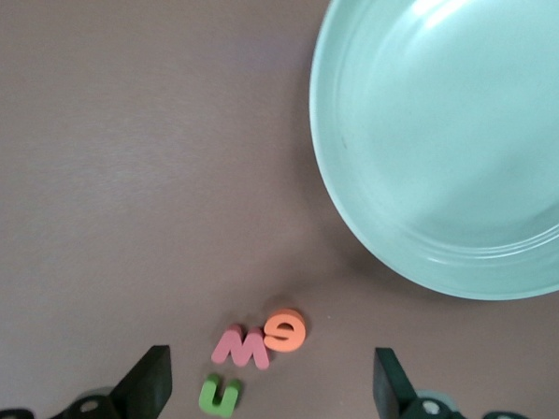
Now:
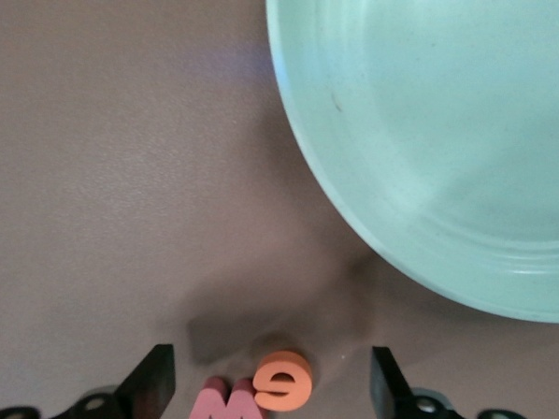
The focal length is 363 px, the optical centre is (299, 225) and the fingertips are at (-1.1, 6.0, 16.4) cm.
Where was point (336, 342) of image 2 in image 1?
[326, 306]
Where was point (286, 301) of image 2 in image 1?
[294, 273]
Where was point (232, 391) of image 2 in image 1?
[247, 334]
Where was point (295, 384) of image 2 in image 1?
[294, 332]
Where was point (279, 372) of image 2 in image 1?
[283, 323]
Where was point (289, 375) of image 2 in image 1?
[290, 325]
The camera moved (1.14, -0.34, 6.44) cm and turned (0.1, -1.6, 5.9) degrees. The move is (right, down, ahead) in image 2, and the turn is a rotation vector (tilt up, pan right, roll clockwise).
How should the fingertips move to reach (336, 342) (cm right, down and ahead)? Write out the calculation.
In image 1: (326, 306)
Lens distortion: small
With the camera's turn undone = (326, 306) rotated by (-0.1, 1.6, -5.9) degrees = (344, 303)
Parallax in y = 303 - 342 = -39 px
Pixels from centre = 303 - 225 = 78 px
Depth = (focal length × move down - pixels from centre × move ahead) / parallax = (363 × (-0.34) - 78 × 6.44) / (-39) = (-123.42 - 502.32) / (-39) = -625.74 / (-39) = 16.0 cm
Right of the camera = (x - centre x) × depth / focal length = (336 - 299) × 16.0 / 363 = 1.6 cm
Down from the camera = (y - centre y) × depth / focal length = (342 - 225) × 16.0 / 363 = 5.2 cm
Offset = (right, down, depth) - fingertips = (1.6, 5.2, 16.0) - (-1.1, 6.0, 16.4) = (2.7, -0.8, -0.4) cm
Between the fingers? maybe
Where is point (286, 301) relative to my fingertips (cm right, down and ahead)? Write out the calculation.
In image 1: (294, 273)
Lens distortion: small
With the camera's turn undone = (294, 273) rotated by (-0.1, 1.6, -5.9) degrees = (309, 273)
Parallax in y = 273 - 301 = -28 px
Pixels from centre = 273 - 225 = 48 px
Depth = (focal length × move down - pixels from centre × move ahead) / parallax = (363 × (-0.34) - 48 × 6.44) / (-28) = (-123.42 - 309.12) / (-28) = -432.54 / (-28) = 15.4 cm
Right of the camera = (x - centre x) × depth / focal length = (286 - 299) × 15.4 / 363 = -0.6 cm
Down from the camera = (y - centre y) × depth / focal length = (301 - 225) × 15.4 / 363 = 3.2 cm
Offset = (right, down, depth) - fingertips = (-0.6, 3.2, 15.4) - (-1.1, 6.0, 16.4) = (0.5, -2.8, -1.0) cm
Between the fingers? no
